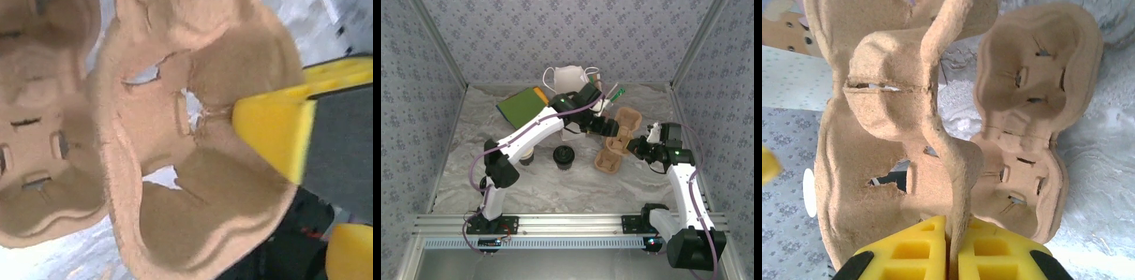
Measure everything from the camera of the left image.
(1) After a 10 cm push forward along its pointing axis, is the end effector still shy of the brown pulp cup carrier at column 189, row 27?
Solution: no
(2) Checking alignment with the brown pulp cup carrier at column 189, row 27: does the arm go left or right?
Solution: To line up with the brown pulp cup carrier at column 189, row 27, the gripper must shift right.
